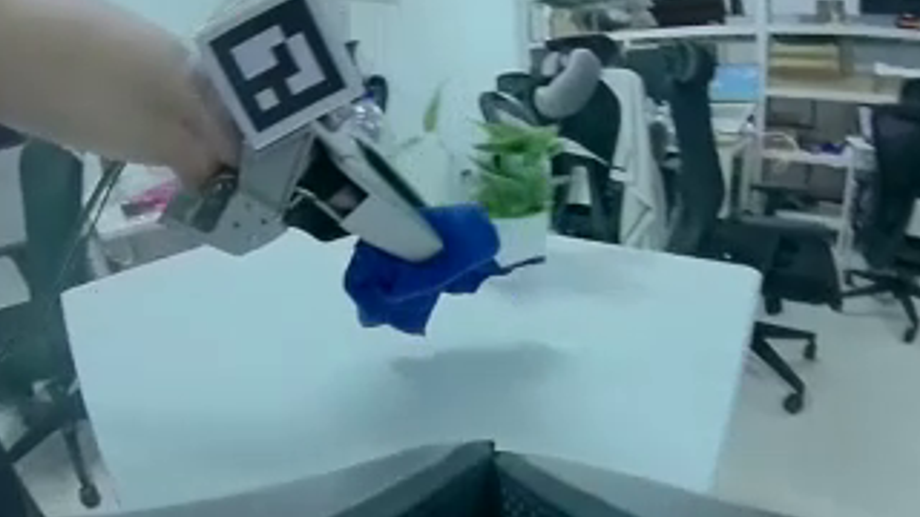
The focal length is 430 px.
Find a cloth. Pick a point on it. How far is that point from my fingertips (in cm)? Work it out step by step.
Where the fingertips would meet: at (482, 435), depth ~ 10.7 cm
Cloth: at (392, 291), depth ~ 28.5 cm
Forward = object depth - fingertip depth = 28.5 - 10.7 = 17.8 cm
Right of the fingertips ~ -7.2 cm
Down from the fingertips ~ -1.3 cm
Straight-line distance = sqrt(forward**2 + right**2 + down**2) = sqrt(17.8**2 + (-7.2)**2 + (-1.3)**2) = 19.2 cm
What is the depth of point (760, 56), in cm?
253.4
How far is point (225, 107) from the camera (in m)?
0.201
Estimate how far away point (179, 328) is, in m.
0.420
